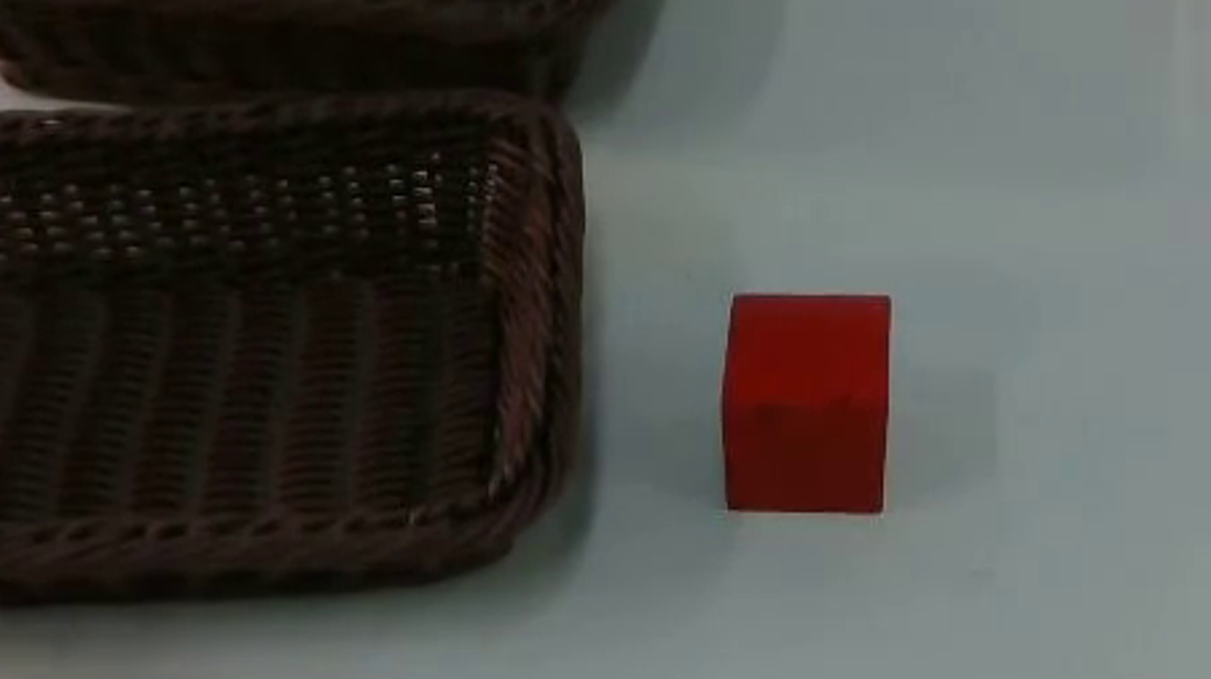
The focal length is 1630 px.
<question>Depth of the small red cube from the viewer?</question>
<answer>0.480 m</answer>
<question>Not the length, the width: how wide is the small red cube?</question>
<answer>0.047 m</answer>
